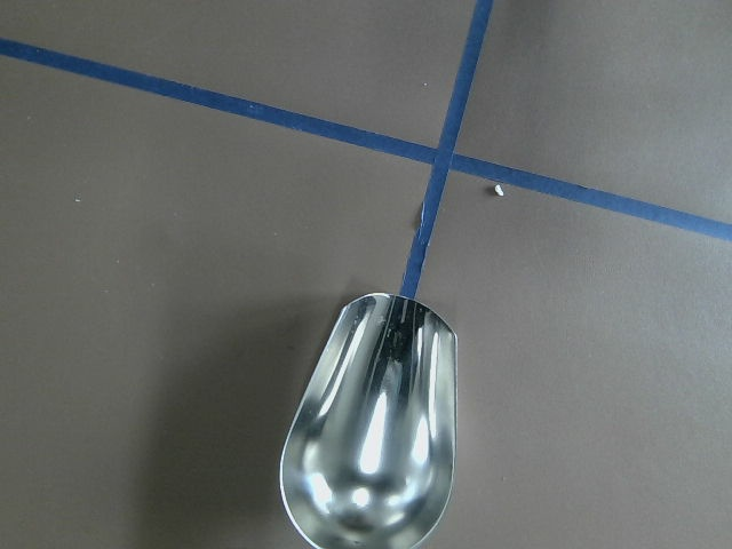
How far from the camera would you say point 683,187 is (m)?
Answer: It's 0.333 m away.
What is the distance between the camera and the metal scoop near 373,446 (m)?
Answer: 0.311 m, roughly.
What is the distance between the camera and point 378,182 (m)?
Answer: Around 0.332 m.
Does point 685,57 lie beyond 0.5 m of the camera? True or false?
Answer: false
